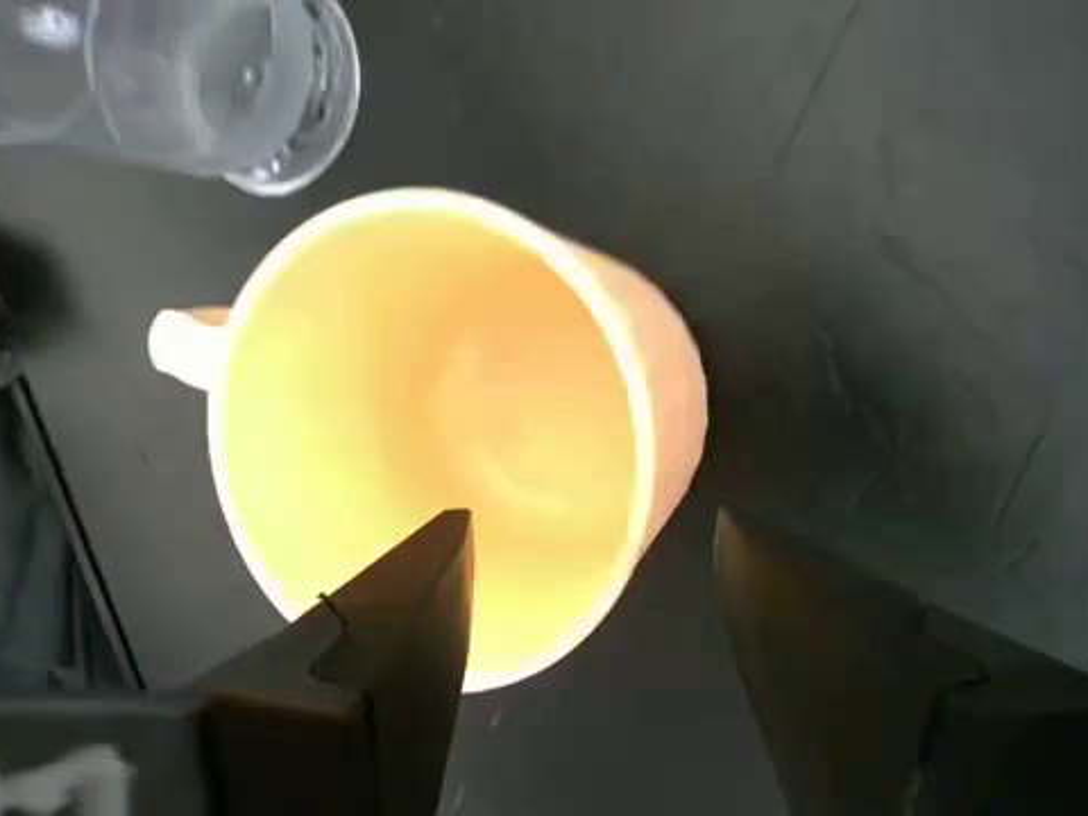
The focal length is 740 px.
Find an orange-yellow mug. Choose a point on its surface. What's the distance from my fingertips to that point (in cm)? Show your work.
Where the fingertips would meet: pixel (592, 537), depth ≈ 10.9 cm
Orange-yellow mug: pixel (445, 363), depth ≈ 20.6 cm
Ahead = object depth − fingertip depth = 20.6 − 10.9 = 9.7 cm
Right of the fingertips ≈ -3.2 cm
Down from the fingertips ≈ -3.2 cm
Distance = √(ahead² + right² + down²) = √(9.7² + (-3.2)² + (-3.2)²) = 10.7 cm
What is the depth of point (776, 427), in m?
0.19
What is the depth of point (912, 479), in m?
0.18
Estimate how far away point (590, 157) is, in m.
0.21
